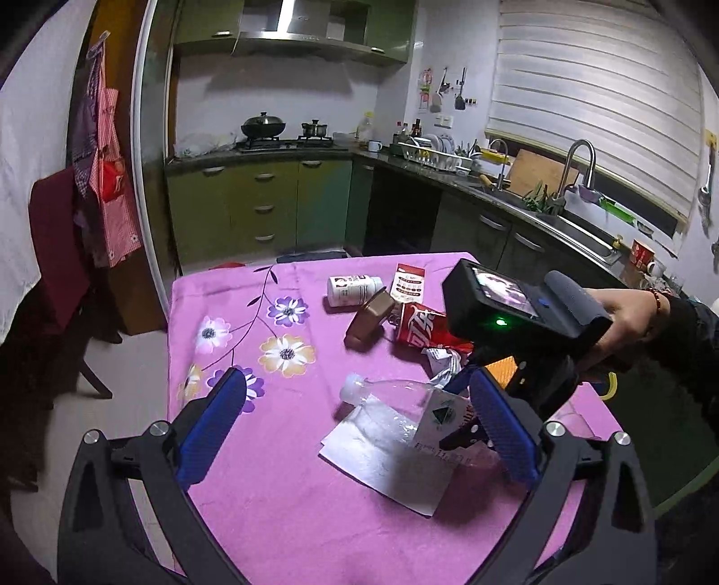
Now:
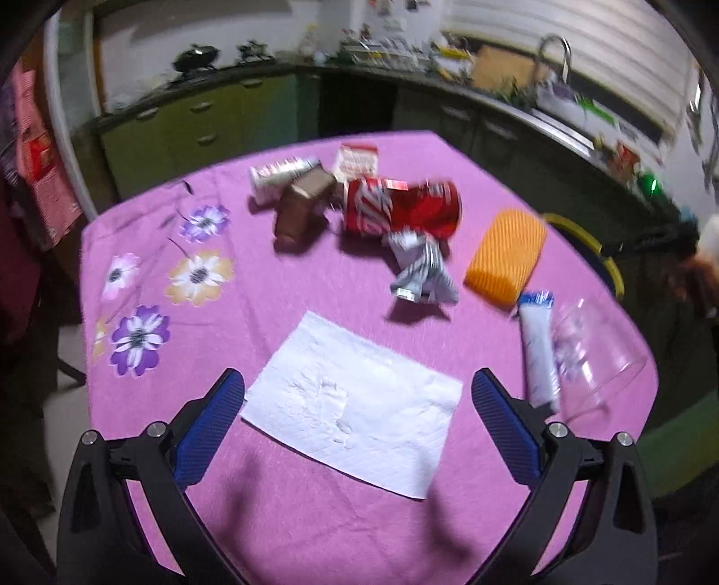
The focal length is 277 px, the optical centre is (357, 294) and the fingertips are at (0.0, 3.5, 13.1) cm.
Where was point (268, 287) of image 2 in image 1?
[340, 372]
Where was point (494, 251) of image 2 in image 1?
[500, 363]
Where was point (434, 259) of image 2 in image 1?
[456, 368]
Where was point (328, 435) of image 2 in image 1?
[376, 471]
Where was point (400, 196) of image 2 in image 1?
[439, 321]
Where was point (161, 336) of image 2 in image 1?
[256, 392]
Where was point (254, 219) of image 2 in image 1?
[328, 318]
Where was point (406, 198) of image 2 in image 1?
[443, 323]
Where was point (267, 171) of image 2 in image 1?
[343, 283]
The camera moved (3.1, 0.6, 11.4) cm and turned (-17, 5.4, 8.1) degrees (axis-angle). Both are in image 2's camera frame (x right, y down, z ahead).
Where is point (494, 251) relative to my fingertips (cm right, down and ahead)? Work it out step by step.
Same point in image 1: (500, 363)
Lens distortion: too large to triangulate
Depth by eye ≈ 24.6 cm
Right of the camera ≈ 13.4 cm
Down from the camera ≈ -4.3 cm
Offset = (right, down, depth) - fingertips = (13.4, -4.3, 24.6) - (0.0, 3.5, 13.1) = (13.4, -7.8, 11.5) cm
Between the fingers? no
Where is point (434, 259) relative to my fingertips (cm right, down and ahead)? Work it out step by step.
Same point in image 1: (456, 368)
Lens distortion: too large to triangulate
Depth by eye ≈ 20.5 cm
Right of the camera ≈ 5.9 cm
Down from the camera ≈ -2.7 cm
Offset = (right, down, depth) - fingertips = (5.9, -2.7, 20.5) - (0.0, 3.5, 13.1) = (5.9, -6.2, 7.4) cm
Between the fingers? no
